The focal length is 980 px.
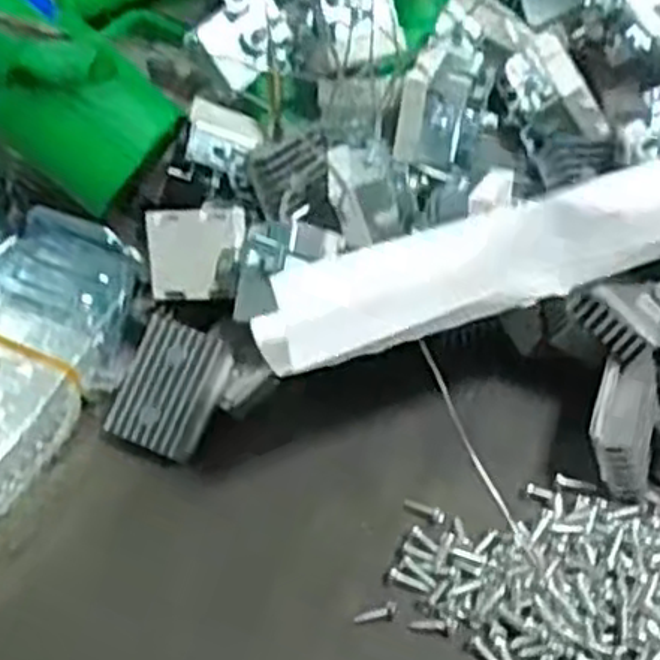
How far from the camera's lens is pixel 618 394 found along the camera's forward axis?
31.8 centimetres

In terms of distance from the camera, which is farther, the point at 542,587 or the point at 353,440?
the point at 353,440

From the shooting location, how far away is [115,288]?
1.247 feet

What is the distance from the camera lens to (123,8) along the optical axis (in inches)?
21.90

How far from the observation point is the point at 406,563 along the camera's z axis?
303 mm

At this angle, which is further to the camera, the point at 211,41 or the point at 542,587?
the point at 211,41

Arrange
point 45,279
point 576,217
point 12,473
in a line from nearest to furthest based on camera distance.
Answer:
point 576,217, point 12,473, point 45,279

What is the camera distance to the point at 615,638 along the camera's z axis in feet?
0.903

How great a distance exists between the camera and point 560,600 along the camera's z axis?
28.5cm

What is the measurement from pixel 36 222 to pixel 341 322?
0.181 m

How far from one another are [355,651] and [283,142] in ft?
0.630

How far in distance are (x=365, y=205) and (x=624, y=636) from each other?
16.8 cm

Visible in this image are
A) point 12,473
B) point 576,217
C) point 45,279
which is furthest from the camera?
point 45,279

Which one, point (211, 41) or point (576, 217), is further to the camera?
point (211, 41)

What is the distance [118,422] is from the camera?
352 millimetres

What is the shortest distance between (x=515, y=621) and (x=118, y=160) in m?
0.209

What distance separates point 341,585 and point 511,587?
0.054m

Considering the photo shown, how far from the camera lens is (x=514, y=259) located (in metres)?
0.282

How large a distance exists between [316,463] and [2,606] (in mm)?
115

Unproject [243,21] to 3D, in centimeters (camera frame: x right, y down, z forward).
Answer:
(-3.4, -11.9, 41.2)

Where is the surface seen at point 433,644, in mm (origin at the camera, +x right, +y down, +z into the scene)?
(31, 95, 284)

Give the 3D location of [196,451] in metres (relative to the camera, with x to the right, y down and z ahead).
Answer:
(-0.048, 0.044, 0.350)

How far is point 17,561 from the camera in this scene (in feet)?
1.041
